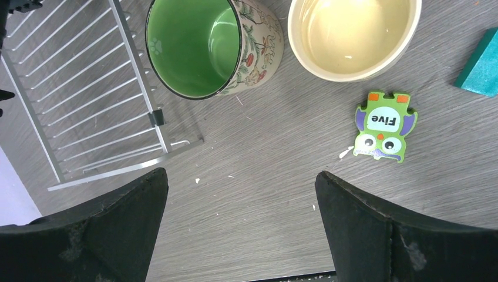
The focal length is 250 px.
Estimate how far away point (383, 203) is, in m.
0.094
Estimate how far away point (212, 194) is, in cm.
40.4
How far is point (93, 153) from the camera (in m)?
0.513
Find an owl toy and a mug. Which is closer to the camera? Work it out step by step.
Owl toy: at (386, 120), depth ≈ 24.9 cm
Mug: at (215, 38), depth ≈ 31.5 cm
Depths: 24.9 < 31.5
Answer: owl toy
